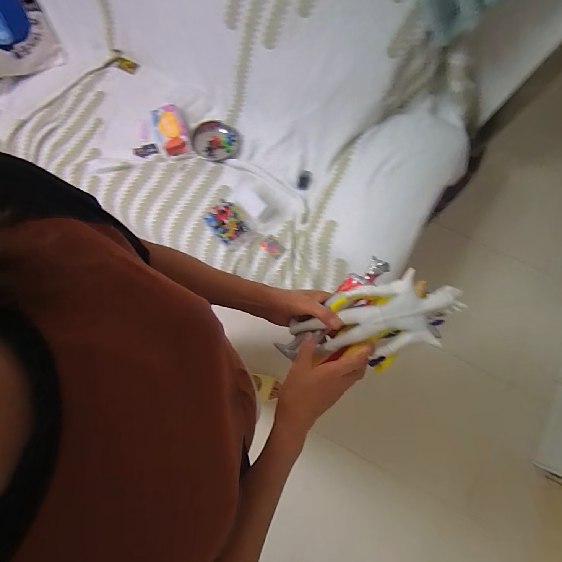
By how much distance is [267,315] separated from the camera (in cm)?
48.5

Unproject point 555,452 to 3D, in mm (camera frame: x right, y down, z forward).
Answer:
(1188, 742, 1322)

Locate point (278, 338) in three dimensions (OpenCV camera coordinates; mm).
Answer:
(-10, 267, 1417)

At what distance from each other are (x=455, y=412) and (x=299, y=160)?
5.393ft

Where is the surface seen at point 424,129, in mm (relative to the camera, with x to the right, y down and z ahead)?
(488, -516, 1040)

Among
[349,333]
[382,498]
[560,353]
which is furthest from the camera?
[382,498]

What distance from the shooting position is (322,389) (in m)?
0.380

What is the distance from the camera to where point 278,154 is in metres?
1.201

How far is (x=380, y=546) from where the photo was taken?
1.698 metres

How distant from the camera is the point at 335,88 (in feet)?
3.360

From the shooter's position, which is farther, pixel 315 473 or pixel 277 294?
pixel 315 473

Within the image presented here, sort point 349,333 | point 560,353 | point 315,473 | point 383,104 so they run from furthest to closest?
1. point 315,473
2. point 560,353
3. point 383,104
4. point 349,333

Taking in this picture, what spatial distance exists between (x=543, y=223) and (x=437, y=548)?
1.754m

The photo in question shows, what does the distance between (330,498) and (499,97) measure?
226.3cm

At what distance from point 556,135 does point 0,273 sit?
2.026 meters

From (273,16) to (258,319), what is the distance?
1.094m

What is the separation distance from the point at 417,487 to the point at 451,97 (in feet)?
6.440

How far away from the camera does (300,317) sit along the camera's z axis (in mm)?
466

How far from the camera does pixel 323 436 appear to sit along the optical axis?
2140mm

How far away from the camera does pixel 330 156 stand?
1.135m

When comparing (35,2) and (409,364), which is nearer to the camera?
(35,2)

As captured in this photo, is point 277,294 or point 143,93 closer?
point 277,294

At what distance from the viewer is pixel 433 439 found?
178.6 cm
